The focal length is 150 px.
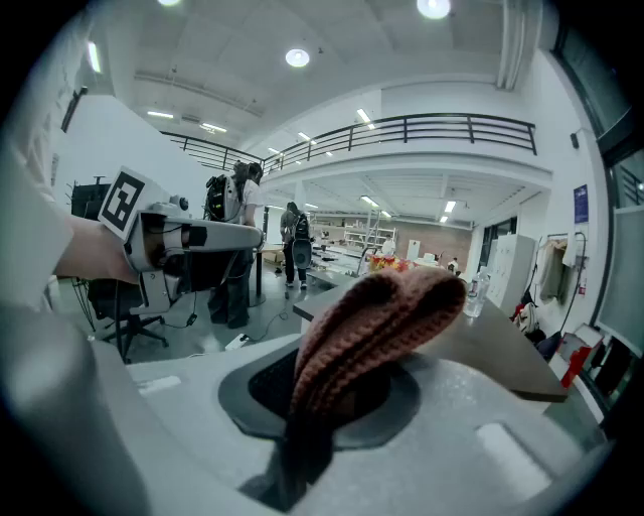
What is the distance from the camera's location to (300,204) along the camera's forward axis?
13.835 ft

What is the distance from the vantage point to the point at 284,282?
2902 millimetres
